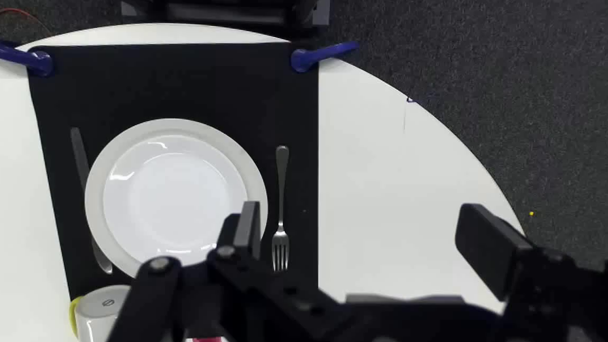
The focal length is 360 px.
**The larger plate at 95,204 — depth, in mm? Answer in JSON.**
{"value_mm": 472}

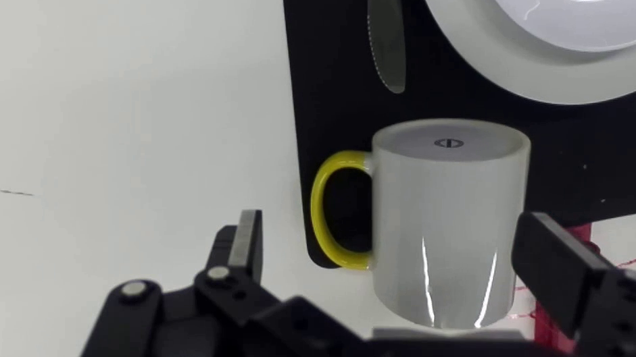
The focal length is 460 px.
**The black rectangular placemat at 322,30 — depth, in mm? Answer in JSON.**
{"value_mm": 261}

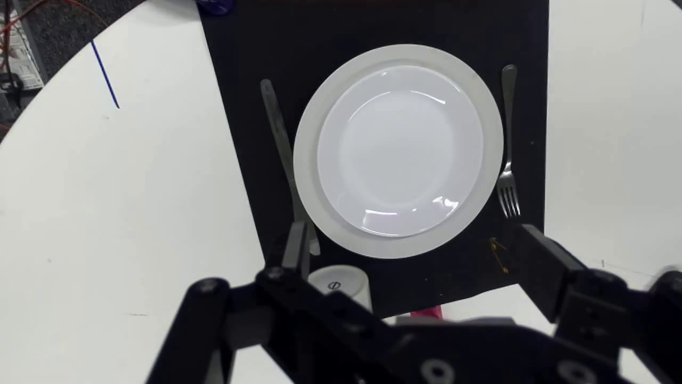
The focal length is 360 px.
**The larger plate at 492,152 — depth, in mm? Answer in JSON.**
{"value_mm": 421}

